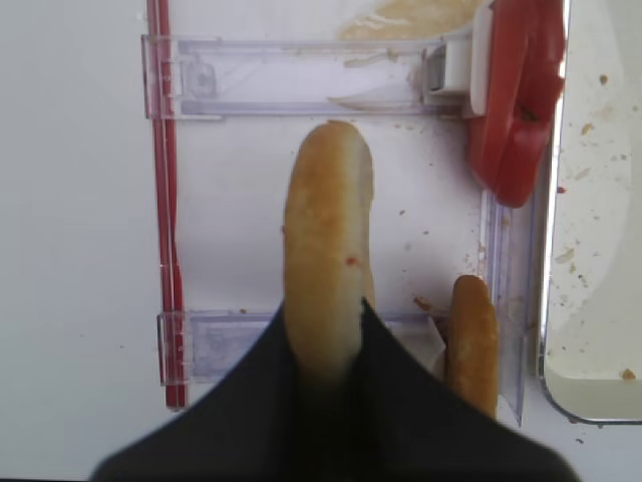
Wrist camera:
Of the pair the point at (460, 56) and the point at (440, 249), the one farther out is the point at (440, 249).
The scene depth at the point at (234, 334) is 263 mm.
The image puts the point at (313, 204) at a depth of 90 mm.
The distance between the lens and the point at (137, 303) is 263 mm.
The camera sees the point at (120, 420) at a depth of 274 mm.
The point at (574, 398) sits 248 mm from the camera.
